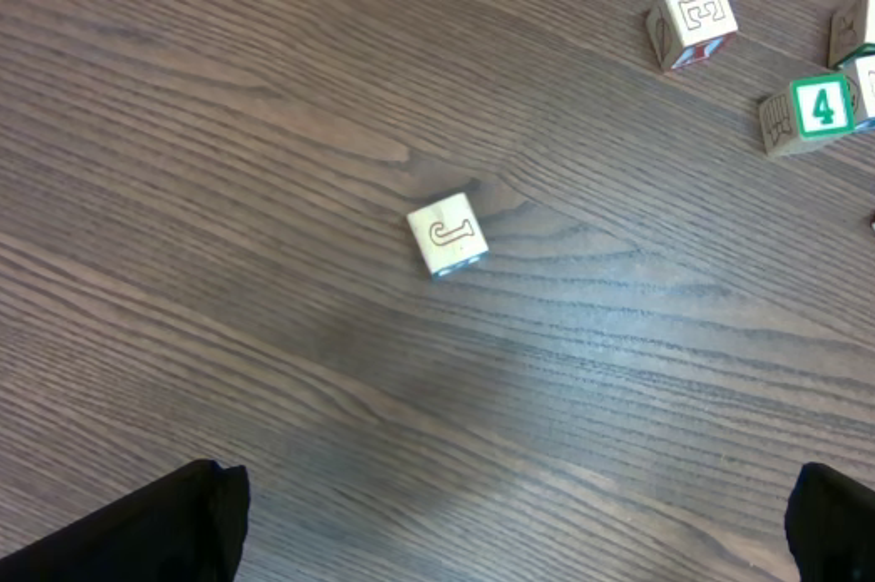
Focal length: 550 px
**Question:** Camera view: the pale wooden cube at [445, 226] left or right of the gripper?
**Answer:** Left for the pale wooden cube at [445, 226].

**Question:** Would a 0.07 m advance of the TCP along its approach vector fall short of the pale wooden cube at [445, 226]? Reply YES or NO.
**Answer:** YES

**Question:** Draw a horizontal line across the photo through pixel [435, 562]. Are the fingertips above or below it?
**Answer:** In the photo, the fingertips are above pixel [435, 562].

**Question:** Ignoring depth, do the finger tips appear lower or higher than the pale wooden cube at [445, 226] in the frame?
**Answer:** The finger tips are lower in the frame.

